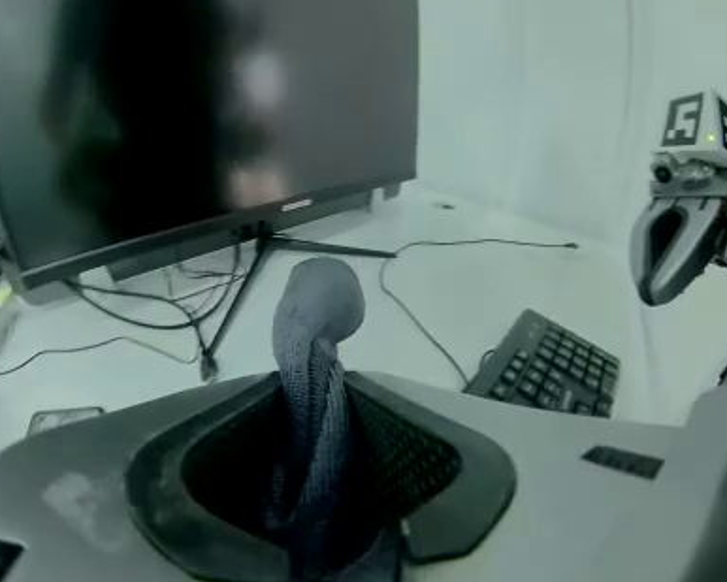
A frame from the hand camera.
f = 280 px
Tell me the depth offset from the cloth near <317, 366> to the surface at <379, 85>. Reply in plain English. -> The distance from the camera to the surface at <379, 85> minus the distance to the cloth near <317, 366> comes out to 25.2 cm.
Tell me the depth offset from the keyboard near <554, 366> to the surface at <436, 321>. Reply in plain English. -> The distance from the camera to the surface at <436, 321> minus the distance to the keyboard near <554, 366> comes out to 7.9 cm.
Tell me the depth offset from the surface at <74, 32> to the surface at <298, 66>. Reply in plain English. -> The distance from the camera to the surface at <298, 66> minus the distance to the surface at <74, 32> comes out to 16.3 cm.
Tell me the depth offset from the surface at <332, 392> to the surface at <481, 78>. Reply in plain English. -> The distance from the camera to the surface at <481, 78> minus the distance to the surface at <332, 392> comes out to 54.5 cm.
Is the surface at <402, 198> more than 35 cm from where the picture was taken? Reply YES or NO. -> YES
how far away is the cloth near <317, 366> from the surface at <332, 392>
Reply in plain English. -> The straight-line distance between the surface at <332, 392> and the cloth near <317, 366> is 1.1 cm.
